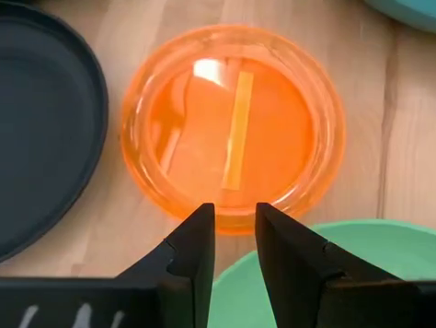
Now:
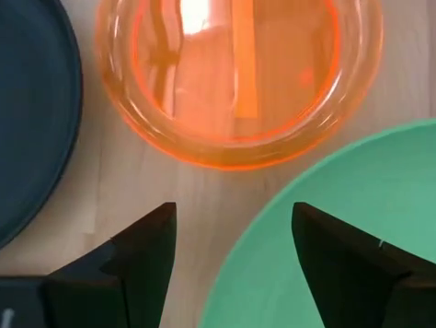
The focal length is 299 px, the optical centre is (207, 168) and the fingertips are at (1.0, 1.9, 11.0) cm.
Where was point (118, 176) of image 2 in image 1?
[113, 218]
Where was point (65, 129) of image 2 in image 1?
[83, 166]
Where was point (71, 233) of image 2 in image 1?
[63, 260]
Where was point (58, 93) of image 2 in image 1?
[83, 140]
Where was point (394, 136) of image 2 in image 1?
[345, 227]
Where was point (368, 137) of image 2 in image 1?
[325, 224]
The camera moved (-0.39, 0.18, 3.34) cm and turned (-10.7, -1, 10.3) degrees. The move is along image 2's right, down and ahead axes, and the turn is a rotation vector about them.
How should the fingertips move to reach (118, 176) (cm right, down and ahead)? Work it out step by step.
In image 1: (113, 218)
Lens distortion: small
With the camera's turn undone = (113, 218) rotated by (10.7, 1, -10.3) degrees = (126, 177)
Parallax in x = 126 - 118 = 8 px, too small to triangulate
Depth ≈ 17.1 cm
Right of the camera = (x - centre x) · depth / focal length = (118 - 207) · 17.1 / 299 = -5.1 cm
Down from the camera = (y - centre y) · depth / focal length = (176 - 168) · 17.1 / 299 = 0.5 cm
Offset = (right, down, depth) - fingertips = (-5.1, 0.5, 17.1) - (1.0, 1.9, 11.0) = (-6.1, -1.4, 6.1) cm
Between the fingers? no
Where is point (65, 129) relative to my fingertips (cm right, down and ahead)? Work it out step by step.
In image 1: (83, 166)
Lens distortion: small
With the camera's turn undone = (83, 166) rotated by (10.7, 1, -10.3) degrees = (84, 132)
Parallax in x = 84 - 65 = 19 px
Pixels from centre = 84 - 207 = -123 px
Depth = (focal length · move right - pixels from centre · move ahead) / parallax = (299 · (-0.39) - (-123) · 3.34) / 19 = (-116.61 - (-410.82)) / 19 = 294.21 / 19 = 15.5 cm
Right of the camera = (x - centre x) · depth / focal length = (65 - 207) · 15.5 / 299 = -7.4 cm
Down from the camera = (y - centre y) · depth / focal length = (129 - 168) · 15.5 / 299 = -2.0 cm
Offset = (right, down, depth) - fingertips = (-7.4, -2.0, 15.5) - (1.0, 1.9, 11.0) = (-8.4, -3.9, 4.5) cm
Between the fingers? no
